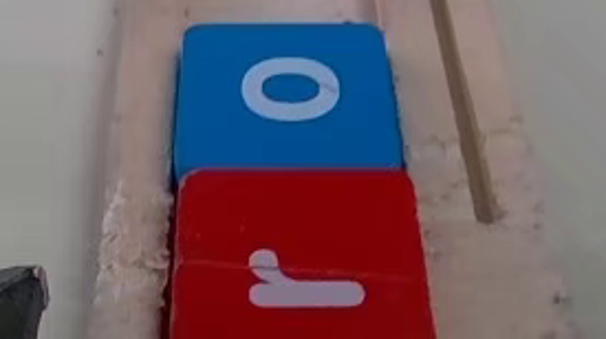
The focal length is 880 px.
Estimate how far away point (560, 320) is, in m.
0.111
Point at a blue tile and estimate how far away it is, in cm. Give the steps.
Position in the image: (274, 95)
Edge pixels: (178, 102), (393, 92)
Size in the image = sqrt((393 - 178)^2 + (102 - 92)^2) = 215 px
Physical size: about 3.1 cm
Depth = focal length * physical size / size in the image = 880 * 3.1 / 215 = 12.7 cm
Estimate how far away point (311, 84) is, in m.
0.128
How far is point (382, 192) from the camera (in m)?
0.115
